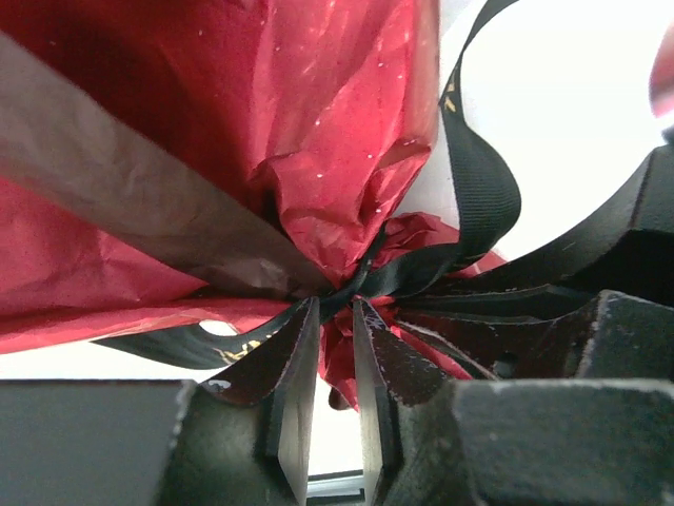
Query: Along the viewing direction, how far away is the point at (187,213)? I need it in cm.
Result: Approx. 12.1 centimeters
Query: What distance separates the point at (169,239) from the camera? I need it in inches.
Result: Approx. 5.0 inches
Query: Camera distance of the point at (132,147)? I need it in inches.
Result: Approx. 4.0 inches
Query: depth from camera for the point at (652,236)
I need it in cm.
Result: Approx. 7.4 centimeters
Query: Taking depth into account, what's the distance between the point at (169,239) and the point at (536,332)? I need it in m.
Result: Approx. 0.107 meters
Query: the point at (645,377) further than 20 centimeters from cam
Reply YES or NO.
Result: NO
